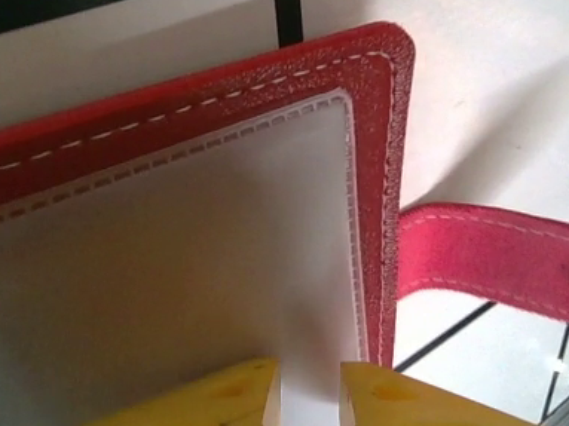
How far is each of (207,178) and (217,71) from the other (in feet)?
0.043

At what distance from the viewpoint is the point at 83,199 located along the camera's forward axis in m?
0.066

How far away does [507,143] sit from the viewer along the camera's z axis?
0.389 ft

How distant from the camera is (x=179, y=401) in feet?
0.253

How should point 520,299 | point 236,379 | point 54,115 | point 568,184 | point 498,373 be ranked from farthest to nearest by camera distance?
point 498,373, point 568,184, point 520,299, point 236,379, point 54,115

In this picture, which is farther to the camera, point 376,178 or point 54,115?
point 376,178

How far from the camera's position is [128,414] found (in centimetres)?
7.4

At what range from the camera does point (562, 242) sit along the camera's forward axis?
0.335ft

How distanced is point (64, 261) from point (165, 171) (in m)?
0.015

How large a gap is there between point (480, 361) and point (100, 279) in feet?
0.416

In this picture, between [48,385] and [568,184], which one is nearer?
[48,385]

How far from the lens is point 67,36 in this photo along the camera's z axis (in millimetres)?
60

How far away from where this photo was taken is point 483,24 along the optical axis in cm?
9.6

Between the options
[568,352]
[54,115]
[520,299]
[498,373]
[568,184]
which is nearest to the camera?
[54,115]

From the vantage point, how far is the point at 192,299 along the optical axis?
0.081 meters

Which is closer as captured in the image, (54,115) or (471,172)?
(54,115)

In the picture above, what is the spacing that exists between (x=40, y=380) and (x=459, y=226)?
0.247ft

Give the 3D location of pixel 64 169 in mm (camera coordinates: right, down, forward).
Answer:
(-23, -5, 63)

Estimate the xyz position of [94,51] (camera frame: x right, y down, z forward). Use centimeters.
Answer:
(-2.0, -1.7, 6.2)

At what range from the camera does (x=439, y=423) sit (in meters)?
0.071

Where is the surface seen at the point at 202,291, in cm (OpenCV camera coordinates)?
(-1.1, 1.1, 8.1)

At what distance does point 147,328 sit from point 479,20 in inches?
2.81
